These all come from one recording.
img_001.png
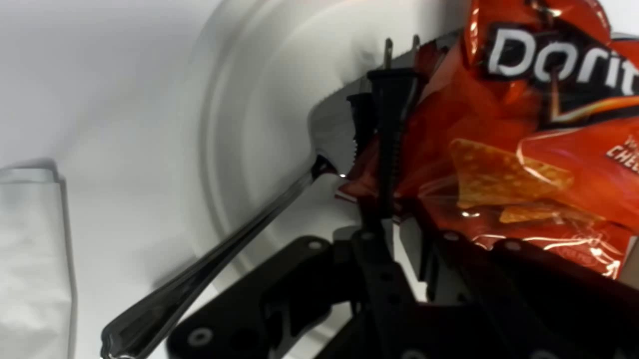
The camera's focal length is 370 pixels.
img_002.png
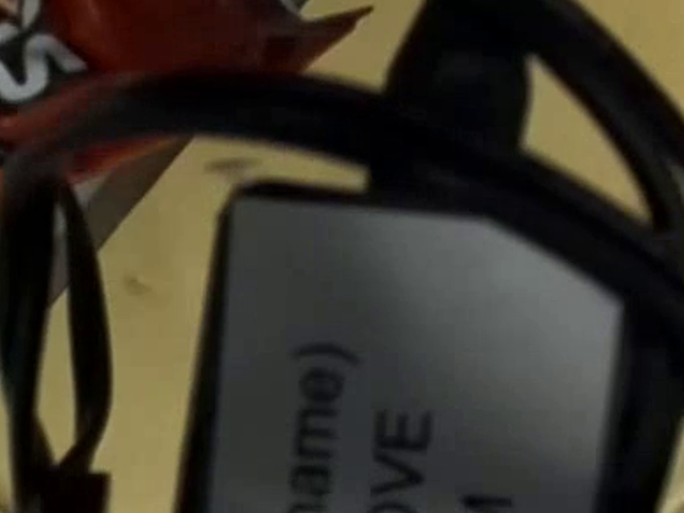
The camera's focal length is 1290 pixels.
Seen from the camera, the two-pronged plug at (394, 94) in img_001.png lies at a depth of 15.2 cm.
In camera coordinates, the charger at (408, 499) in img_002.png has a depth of 13.6 cm.
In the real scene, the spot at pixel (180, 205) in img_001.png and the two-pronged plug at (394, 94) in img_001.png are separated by 11.0 cm, point to point.
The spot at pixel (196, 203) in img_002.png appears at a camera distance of 30.1 cm.
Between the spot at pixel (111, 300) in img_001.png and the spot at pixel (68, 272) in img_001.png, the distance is 2.3 cm.
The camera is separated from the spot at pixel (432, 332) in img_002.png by 13.7 cm.
